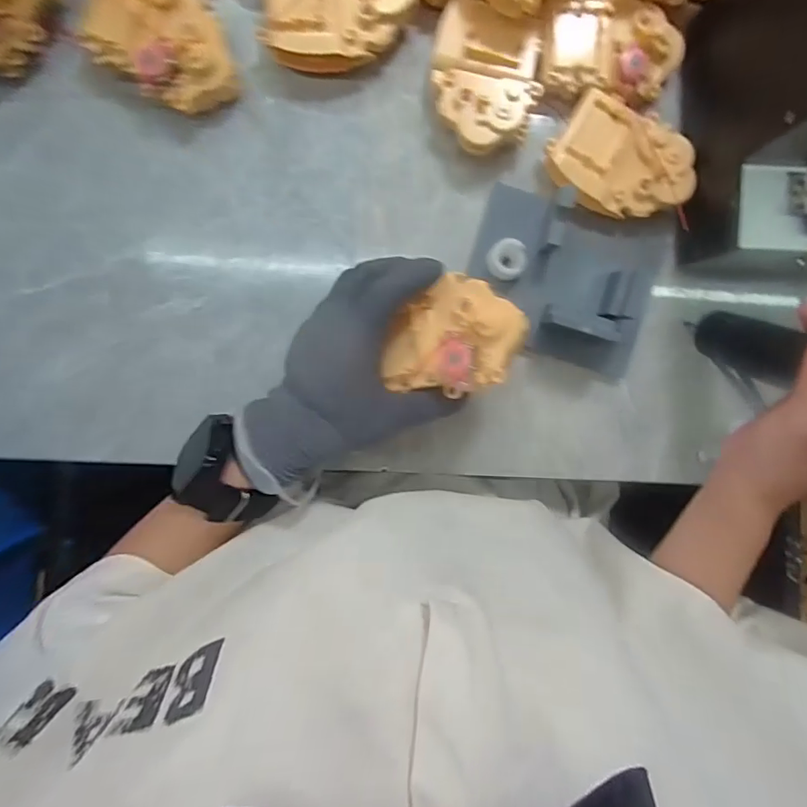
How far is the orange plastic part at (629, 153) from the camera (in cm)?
34.0
